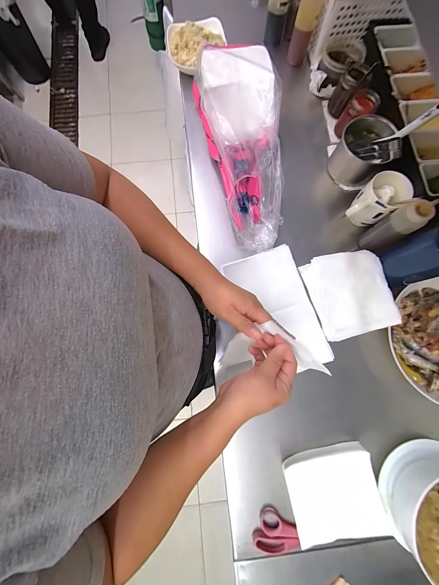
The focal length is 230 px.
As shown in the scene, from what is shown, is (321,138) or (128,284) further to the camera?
(321,138)

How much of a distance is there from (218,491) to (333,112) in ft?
5.448

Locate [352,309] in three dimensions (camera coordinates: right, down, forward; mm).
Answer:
(260, 33, 456)

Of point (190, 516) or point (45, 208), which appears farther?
point (190, 516)

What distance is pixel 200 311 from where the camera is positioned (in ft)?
1.152

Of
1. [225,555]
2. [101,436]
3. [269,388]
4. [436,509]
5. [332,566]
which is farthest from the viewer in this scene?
[225,555]

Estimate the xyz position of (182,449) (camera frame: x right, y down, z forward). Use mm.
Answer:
(-47, 194, 286)

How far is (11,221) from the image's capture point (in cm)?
14.0

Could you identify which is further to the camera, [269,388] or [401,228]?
[401,228]

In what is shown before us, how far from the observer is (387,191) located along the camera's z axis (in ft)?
1.538

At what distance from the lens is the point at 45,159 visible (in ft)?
0.662

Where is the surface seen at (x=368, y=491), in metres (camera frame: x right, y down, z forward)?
(0.254, 0.342, 0.404)

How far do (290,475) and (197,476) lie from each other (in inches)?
8.98

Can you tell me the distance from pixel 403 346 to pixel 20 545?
560 mm

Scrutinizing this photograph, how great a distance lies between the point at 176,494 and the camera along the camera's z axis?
0.910 ft

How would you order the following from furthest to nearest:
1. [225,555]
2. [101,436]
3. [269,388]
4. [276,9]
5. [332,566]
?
1. [225,555]
2. [276,9]
3. [332,566]
4. [269,388]
5. [101,436]

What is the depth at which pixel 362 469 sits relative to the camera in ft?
1.348

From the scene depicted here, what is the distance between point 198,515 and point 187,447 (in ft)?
4.220

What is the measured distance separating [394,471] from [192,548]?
4.140ft

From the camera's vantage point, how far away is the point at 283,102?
70.0 cm

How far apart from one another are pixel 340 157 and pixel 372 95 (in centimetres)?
15.2

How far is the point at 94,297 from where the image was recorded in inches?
6.63

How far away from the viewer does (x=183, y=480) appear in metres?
0.279
